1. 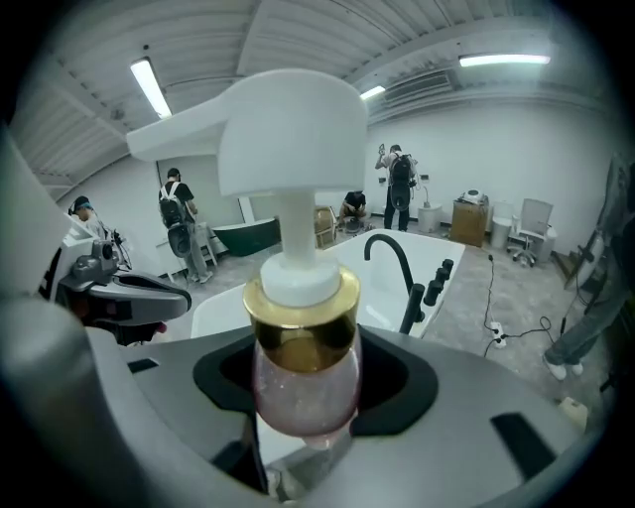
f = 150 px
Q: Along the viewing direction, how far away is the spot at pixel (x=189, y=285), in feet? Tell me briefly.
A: The depth is 6.9 ft.
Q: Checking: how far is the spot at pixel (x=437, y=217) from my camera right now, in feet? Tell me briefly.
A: That's 8.4 ft.
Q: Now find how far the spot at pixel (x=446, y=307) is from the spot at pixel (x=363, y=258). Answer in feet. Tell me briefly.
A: The distance is about 2.8 ft.
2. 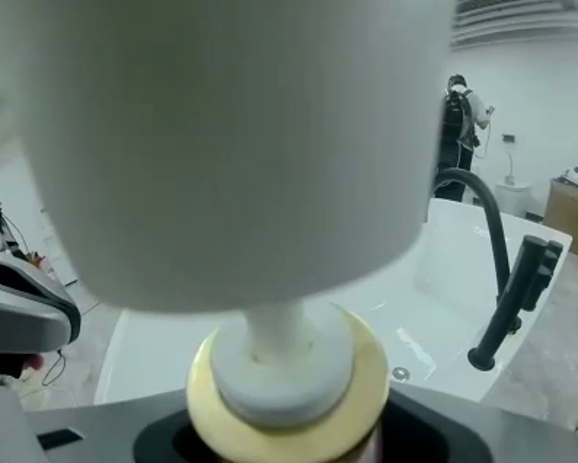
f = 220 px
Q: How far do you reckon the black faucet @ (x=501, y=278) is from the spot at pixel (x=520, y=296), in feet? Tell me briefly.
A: The distance is about 0.4 ft.
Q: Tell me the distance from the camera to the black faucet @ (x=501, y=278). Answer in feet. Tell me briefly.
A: Around 0.8 ft.
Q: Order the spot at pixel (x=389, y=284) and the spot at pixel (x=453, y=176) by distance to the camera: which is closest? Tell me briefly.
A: The spot at pixel (x=453, y=176) is closest.
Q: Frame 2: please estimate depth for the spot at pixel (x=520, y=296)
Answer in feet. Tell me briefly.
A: 0.5 ft.
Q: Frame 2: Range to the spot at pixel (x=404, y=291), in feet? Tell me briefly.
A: The spot at pixel (x=404, y=291) sits about 3.4 ft away.
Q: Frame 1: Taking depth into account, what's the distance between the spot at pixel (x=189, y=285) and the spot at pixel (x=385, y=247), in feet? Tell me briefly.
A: I'd say 9.8 ft.
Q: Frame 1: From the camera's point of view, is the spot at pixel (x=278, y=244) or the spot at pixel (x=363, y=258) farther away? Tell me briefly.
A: The spot at pixel (x=278, y=244) is the more distant one.
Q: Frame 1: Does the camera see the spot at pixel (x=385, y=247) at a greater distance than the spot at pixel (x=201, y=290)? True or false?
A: false
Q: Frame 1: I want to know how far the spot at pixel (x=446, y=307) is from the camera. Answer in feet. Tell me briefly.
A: It's about 3.3 ft away.
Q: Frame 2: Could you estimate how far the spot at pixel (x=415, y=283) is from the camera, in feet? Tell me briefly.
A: 3.5 ft or so.
